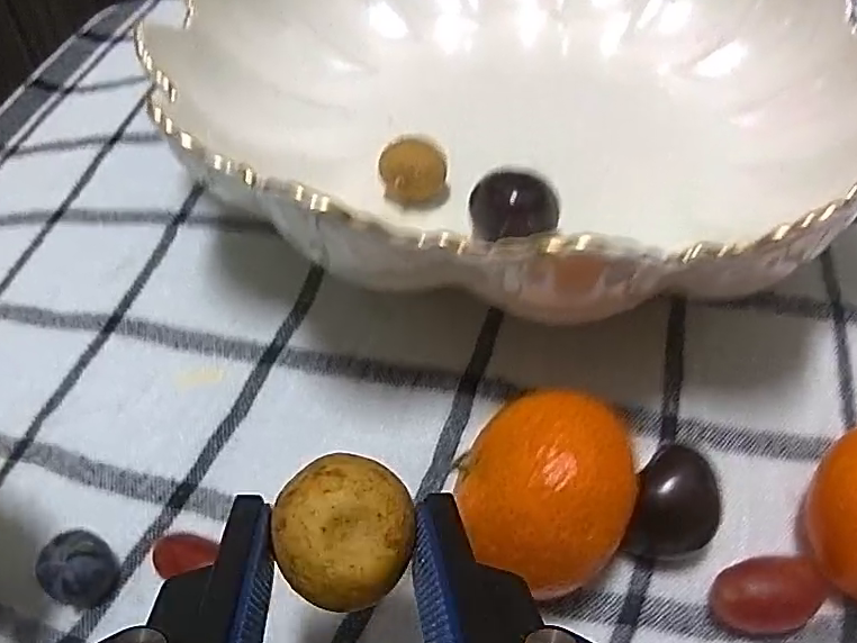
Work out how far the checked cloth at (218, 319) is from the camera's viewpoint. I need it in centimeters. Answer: 22.2 cm
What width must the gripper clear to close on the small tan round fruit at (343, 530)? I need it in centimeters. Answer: 2.6 cm
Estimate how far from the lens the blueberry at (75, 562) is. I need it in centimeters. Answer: 16.0 cm
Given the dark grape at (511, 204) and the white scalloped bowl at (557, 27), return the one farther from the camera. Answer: The white scalloped bowl
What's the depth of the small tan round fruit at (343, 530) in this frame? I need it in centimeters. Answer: 10.7 cm
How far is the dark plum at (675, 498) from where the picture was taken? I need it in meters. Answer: 0.138 m
